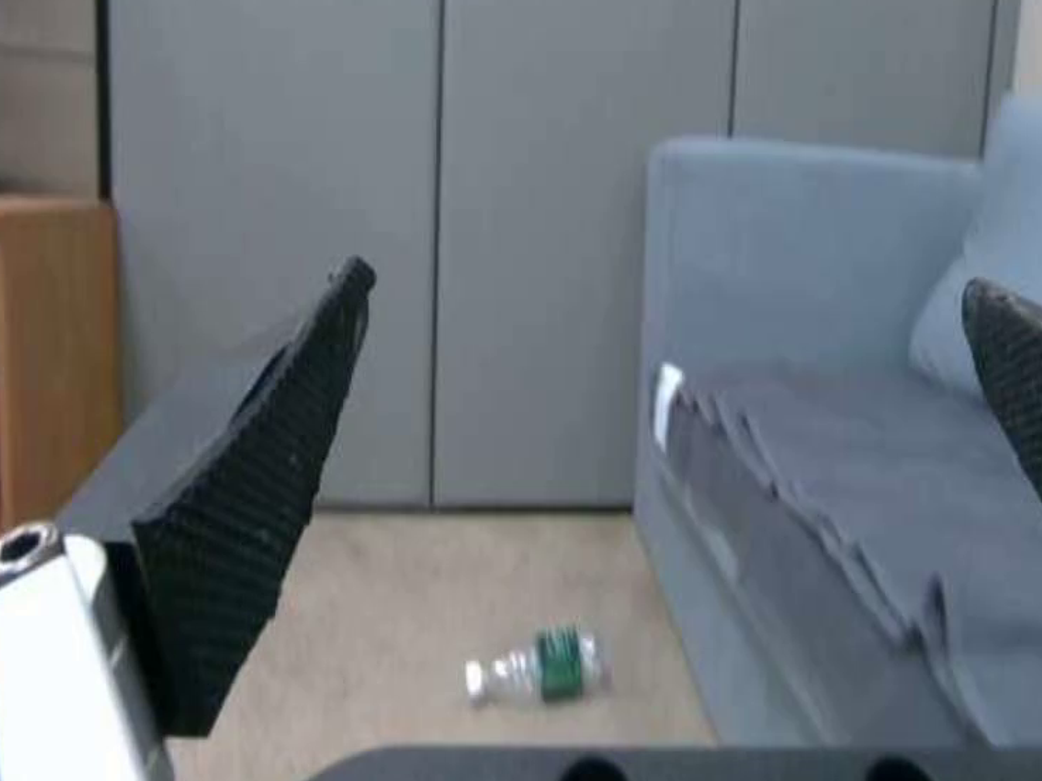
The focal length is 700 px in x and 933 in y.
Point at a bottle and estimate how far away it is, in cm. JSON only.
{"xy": [559, 665], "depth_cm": 88.1}
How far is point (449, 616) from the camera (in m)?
1.040
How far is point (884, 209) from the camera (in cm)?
124.0
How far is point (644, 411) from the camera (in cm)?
131.0
